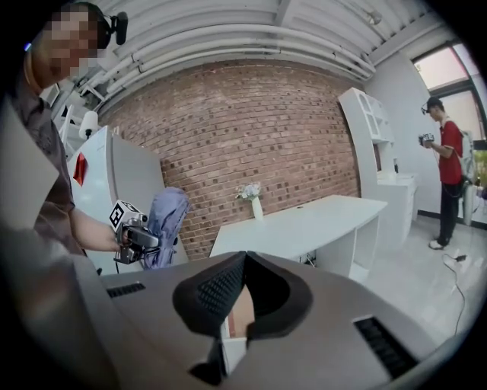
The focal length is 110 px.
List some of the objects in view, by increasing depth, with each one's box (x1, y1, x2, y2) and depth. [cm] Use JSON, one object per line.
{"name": "flower bouquet", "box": [236, 183, 263, 220], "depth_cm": 88.3}
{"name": "white vase", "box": [251, 197, 263, 221], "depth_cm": 93.9}

